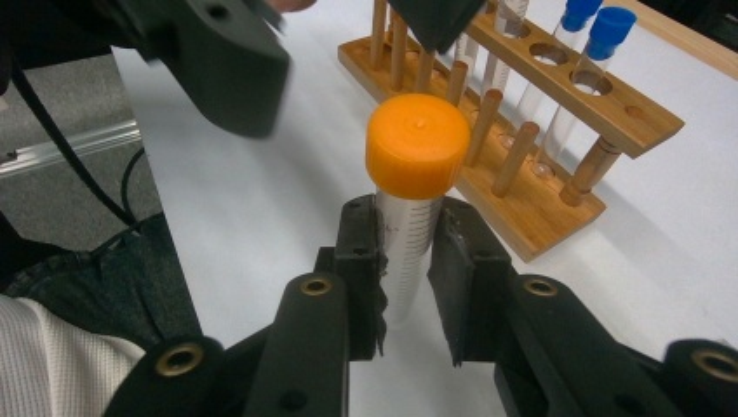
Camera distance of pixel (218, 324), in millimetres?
202 millimetres
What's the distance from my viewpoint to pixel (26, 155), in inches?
43.9 inches
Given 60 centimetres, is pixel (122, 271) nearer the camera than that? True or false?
true
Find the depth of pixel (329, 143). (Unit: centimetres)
28.5 centimetres
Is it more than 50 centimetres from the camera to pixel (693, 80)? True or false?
false
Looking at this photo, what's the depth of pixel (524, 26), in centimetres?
23.2 centimetres
